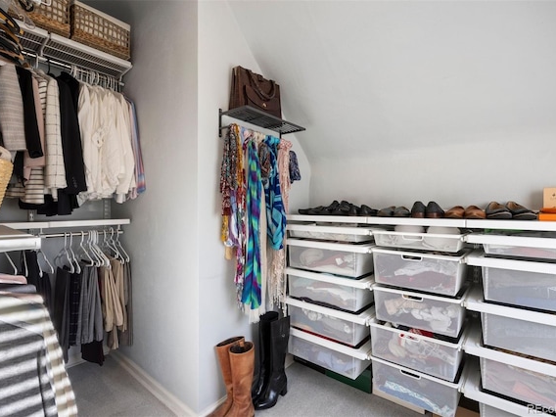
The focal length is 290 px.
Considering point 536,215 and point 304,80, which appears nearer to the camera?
point 536,215

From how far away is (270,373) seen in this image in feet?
5.95

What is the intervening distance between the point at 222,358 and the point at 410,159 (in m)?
1.76

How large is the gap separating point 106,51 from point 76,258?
139 centimetres

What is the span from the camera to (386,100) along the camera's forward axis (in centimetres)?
183

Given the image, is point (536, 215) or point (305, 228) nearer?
point (536, 215)

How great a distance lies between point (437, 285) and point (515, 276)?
31 centimetres

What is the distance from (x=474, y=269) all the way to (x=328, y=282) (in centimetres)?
91

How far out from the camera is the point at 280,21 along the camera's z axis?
1.72 metres

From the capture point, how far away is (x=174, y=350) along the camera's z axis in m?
1.73

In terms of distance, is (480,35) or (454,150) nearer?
(480,35)

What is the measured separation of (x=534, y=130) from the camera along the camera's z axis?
1612 millimetres

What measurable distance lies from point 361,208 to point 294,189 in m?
0.62

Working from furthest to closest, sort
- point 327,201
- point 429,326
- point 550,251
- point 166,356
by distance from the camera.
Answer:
point 327,201, point 166,356, point 429,326, point 550,251

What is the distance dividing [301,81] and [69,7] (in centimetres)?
144

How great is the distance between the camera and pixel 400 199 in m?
2.05

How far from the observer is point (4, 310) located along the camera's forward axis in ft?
2.07

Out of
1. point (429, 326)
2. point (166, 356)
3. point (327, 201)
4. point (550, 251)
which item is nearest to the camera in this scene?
point (550, 251)

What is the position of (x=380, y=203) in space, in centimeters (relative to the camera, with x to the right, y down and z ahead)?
(76, -4, 214)

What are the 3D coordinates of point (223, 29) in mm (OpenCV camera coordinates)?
(-325, -1071, 1723)

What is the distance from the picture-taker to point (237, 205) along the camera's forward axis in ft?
5.45

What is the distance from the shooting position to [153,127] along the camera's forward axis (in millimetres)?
1876

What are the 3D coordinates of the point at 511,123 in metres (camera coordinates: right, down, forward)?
(1.33, -0.48, 1.64)
